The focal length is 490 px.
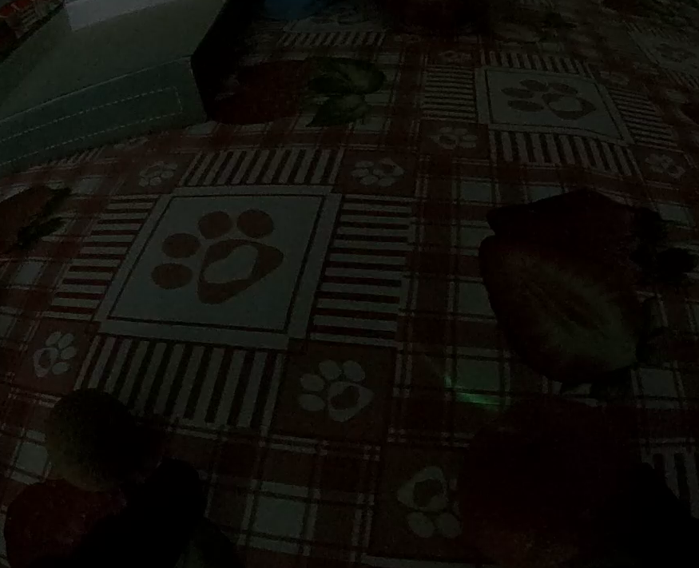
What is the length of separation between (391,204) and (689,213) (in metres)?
0.125

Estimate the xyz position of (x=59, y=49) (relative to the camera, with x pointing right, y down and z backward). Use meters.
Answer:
(-0.276, -0.220, -0.372)

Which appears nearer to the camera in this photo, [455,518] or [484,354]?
[455,518]

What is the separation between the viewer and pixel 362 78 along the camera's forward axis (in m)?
0.257

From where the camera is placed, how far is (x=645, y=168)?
0.193 meters

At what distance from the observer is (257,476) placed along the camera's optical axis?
120 mm

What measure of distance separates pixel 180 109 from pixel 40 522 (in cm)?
19.5

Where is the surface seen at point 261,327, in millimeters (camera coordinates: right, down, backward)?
(-27, 13, -152)

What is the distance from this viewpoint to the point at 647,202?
177 millimetres

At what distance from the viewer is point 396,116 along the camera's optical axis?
0.743ft

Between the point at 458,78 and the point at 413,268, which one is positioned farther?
the point at 458,78

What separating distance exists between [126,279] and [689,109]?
0.306 metres

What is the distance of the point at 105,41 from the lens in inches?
13.99

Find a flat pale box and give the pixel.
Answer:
(97, 83)

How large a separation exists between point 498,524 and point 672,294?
0.108m

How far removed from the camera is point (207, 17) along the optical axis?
34.7 centimetres

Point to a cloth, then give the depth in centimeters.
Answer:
[400, 275], 16.1 centimeters

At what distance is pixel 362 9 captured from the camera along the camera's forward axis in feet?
1.011

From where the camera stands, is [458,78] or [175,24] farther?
[175,24]
